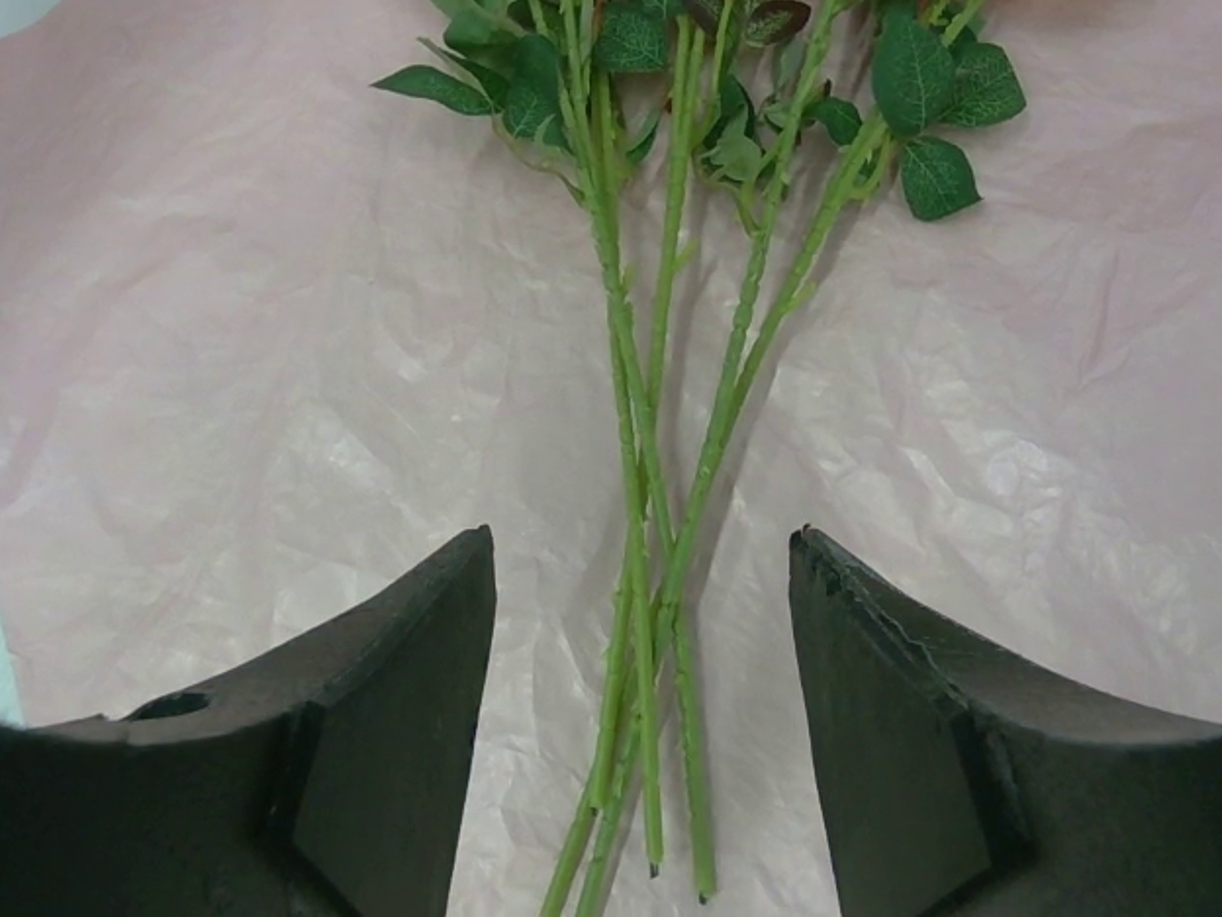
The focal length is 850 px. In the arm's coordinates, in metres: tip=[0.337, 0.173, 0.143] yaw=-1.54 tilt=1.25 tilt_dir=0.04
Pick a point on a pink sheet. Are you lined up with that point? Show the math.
Pink sheet: at (1121, 416)
Where the gripper would land if lowered vertically: (652, 638)
Gap right in the image ≈ 0.154 m
Gap up in the image ≈ 0.070 m
Image right, in the arm's axes = (cos(yaw), sin(yaw)) = (cos(-1.54), sin(-1.54)) = (0.031, -1.000)
Image up, in the arm's axes = (-sin(yaw), cos(yaw)) = (1.000, 0.031)
Move = gap right × image right + gap up × image up = 0.154 × (0.031, -1.000) + 0.070 × (1.000, 0.031) = (0.075, -0.152) m
New position = tip + move = (0.337, 0.173) + (0.075, -0.152) = (0.412, 0.021) m
Length of the move = √(0.075² + (-0.152)²) = 0.169 m
Lined up (within 0.02 m)? 0.169 ≥ 0.02, so no
